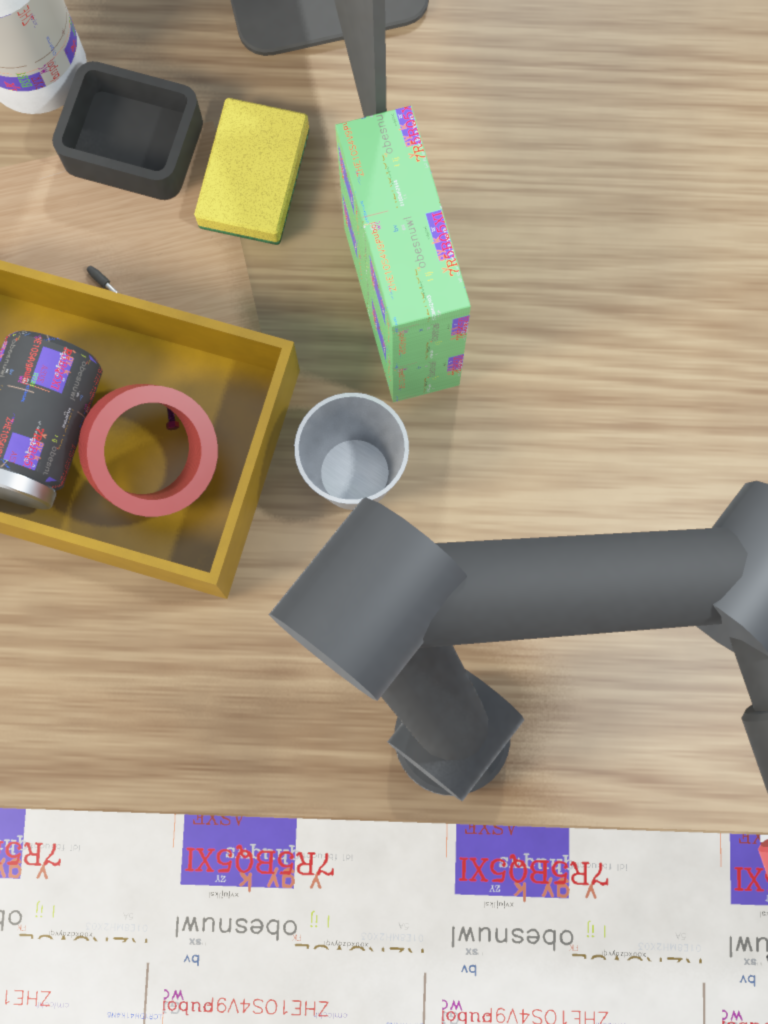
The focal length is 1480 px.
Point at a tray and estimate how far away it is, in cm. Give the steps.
Pixel: (128, 130)
Edges: (61, 112), (194, 148)
Size in pixels = √((194 − 61)² + (148 − 112)²) = 138 px
Real size ≈ 11.3 cm
Distance = focal length × real size ÷ size in pixels = 1480 × 11.3 ÷ 138 = 121.2 cm
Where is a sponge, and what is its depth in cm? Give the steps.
Pixel: (252, 171)
Edges: (235, 235), (268, 106)
Size in pixels = √((268 − 235)² + (235 − 106)²) = 133 px
Real size ≈ 11.3 cm
Distance = focal length × real size ÷ size in pixels = 1480 × 11.3 ÷ 133 = 125.7 cm
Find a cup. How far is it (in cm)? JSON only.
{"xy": [351, 449], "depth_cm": 121.3}
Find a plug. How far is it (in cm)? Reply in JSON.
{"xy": [100, 278], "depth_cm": 123.9}
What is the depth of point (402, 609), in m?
0.701
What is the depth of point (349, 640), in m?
0.694
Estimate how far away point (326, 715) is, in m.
1.173
